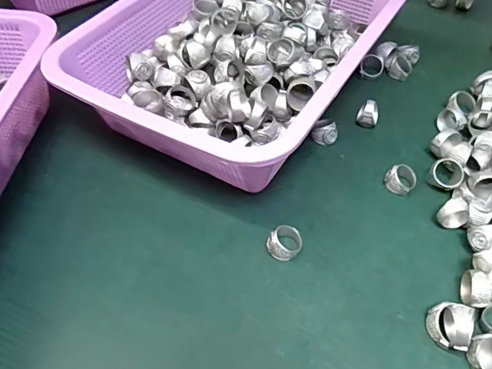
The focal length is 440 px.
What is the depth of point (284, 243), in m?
0.322
